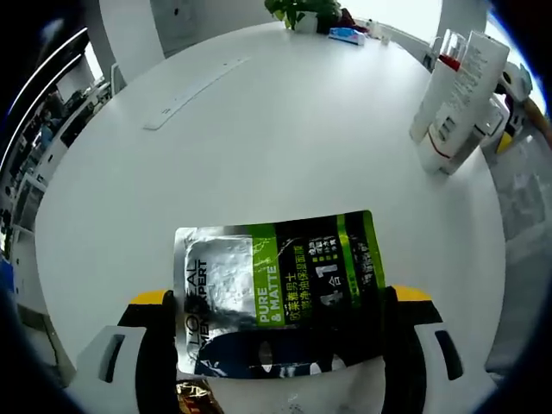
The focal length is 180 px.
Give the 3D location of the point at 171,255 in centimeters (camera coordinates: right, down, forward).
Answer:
(-8.4, 3.7, 12.0)

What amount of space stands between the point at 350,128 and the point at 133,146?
11.97 inches

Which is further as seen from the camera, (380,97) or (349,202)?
(380,97)

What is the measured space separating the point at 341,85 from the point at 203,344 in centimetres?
35.2

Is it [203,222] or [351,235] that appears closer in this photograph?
[351,235]

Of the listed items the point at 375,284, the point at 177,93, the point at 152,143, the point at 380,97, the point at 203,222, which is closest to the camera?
the point at 375,284

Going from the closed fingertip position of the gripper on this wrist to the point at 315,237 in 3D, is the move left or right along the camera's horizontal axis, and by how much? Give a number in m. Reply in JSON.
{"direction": "right", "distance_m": 0.023}

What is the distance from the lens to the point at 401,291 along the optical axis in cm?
6.5

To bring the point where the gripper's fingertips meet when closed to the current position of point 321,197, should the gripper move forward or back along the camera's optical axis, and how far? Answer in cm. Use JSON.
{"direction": "forward", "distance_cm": 2.1}

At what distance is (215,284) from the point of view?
0.091 m

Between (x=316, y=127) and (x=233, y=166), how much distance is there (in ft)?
0.333

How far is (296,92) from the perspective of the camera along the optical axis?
22.6 cm

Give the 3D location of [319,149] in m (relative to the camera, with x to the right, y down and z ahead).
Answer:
(0.038, -0.056, 0.170)

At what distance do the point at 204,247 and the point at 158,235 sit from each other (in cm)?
7.1

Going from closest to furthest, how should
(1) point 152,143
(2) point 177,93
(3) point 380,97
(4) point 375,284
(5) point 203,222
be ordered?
1. (4) point 375,284
2. (5) point 203,222
3. (1) point 152,143
4. (3) point 380,97
5. (2) point 177,93

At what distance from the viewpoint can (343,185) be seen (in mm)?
150

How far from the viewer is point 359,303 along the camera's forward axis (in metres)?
0.082

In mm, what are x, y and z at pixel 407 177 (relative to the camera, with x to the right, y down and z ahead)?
(129, -31, 151)

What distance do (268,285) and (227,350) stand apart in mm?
44

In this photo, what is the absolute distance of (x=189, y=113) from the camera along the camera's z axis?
0.717 ft

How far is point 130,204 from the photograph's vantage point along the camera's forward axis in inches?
5.93

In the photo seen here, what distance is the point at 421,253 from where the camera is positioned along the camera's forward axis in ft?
0.385

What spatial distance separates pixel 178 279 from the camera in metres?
0.092

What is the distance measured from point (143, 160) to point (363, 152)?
0.260 meters

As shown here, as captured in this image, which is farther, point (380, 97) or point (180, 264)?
point (380, 97)

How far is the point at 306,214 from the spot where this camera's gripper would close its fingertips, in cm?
5.2

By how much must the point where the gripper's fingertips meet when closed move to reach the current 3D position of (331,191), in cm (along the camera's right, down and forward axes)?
(4.5, -6.3, 2.4)
